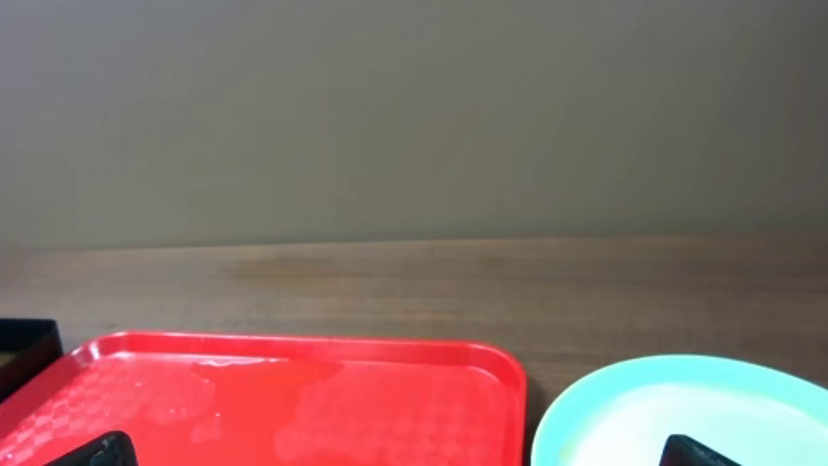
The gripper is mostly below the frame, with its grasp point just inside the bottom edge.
Aligning the TCP with the top plate at (775, 421) requires a shift to the right.
Looking down the gripper's axis, the fingertips are behind the red tray at (329, 446) by 0.199 metres.
Measured sideways from the fingers, the position of the red tray at (329, 446) is 0.046 metres to the left.
